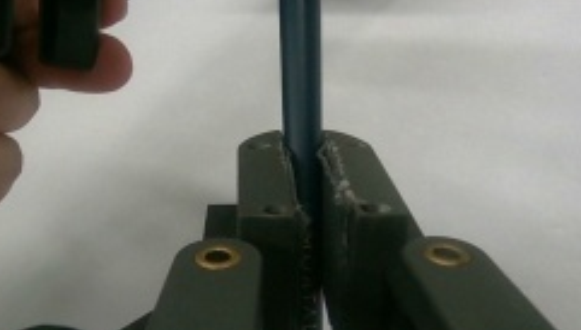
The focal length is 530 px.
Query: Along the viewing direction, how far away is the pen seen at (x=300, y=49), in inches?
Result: 3.7 inches.
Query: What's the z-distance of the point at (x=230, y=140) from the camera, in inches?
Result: 9.9 inches.
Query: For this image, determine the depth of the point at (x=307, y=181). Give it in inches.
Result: 4.0 inches.
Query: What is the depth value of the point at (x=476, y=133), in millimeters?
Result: 183 millimeters.
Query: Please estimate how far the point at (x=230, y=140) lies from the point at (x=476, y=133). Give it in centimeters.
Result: 11.4 centimeters.
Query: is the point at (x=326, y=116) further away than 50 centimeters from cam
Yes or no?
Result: No.
